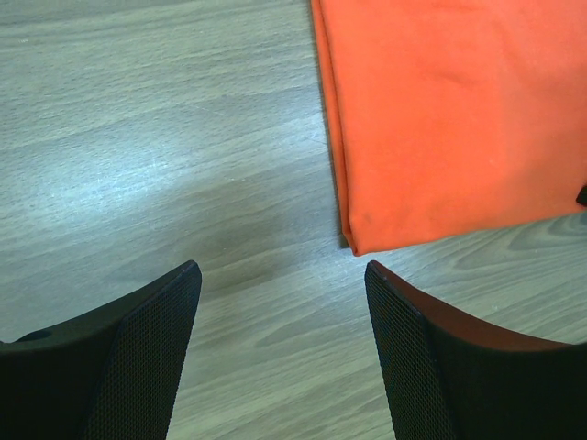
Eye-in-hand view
[request] What is the direct line distance between the spot at pixel (479, 110) and the spot at pixel (106, 104), in cm? Leave out the unit.
[reply] 21.6
[request] distance from the spot at pixel (516, 79) to the spot at pixel (279, 93), in cm? Leave out the unit.
[reply] 15.1
[request] i need the depth for the spot at pixel (106, 104)
Give it in cm. Leave out the unit.
[reply] 19.0
[request] From the camera's point of view, is the spot at pixel (279, 93) more than 40 centimetres away? Return a boolean.
[reply] false
[request] Let me know the depth of the spot at pixel (516, 79). Give it in cm. Leave out the unit.
[reply] 22.5
[request] Please determine how far apart the spot at pixel (549, 75) and the spot at pixel (240, 324) are. Give it in cm. Leave out the unit.
[reply] 25.7
